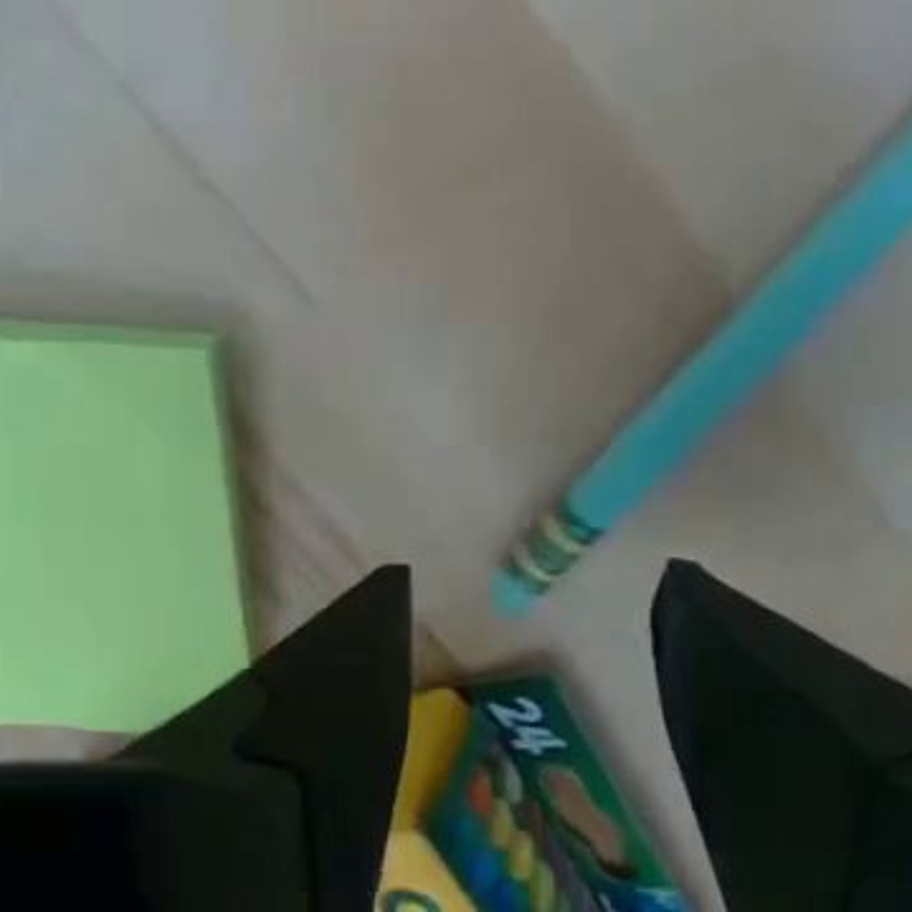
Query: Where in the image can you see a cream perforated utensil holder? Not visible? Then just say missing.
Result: missing
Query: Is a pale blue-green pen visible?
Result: yes
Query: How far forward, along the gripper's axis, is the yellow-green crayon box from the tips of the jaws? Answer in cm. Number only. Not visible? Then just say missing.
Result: 0.9
